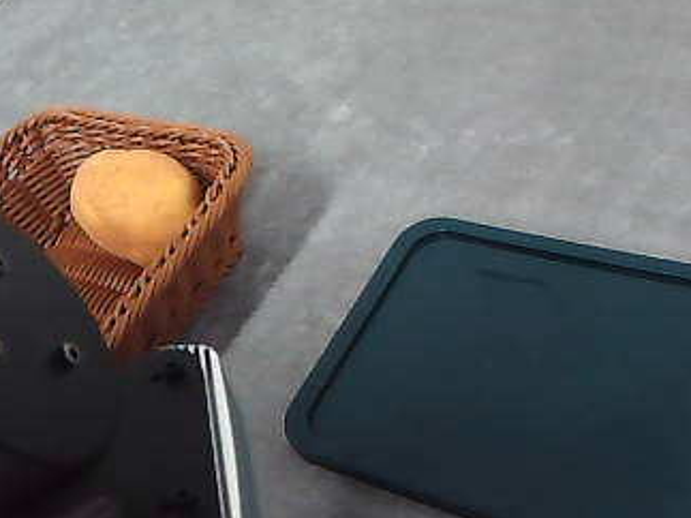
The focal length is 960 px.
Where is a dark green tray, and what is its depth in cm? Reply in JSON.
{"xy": [597, 407], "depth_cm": 45.7}
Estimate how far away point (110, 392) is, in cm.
22.2
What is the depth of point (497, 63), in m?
0.654
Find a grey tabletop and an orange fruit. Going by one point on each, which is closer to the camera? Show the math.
Grey tabletop: pixel (630, 65), depth ~ 61.7 cm
Orange fruit: pixel (129, 200), depth ~ 54.0 cm
Comparison: 54.0 < 61.7
Closer to the camera: orange fruit
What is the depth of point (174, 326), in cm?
54.8
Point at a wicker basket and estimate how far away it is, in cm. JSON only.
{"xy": [182, 236], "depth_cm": 51.9}
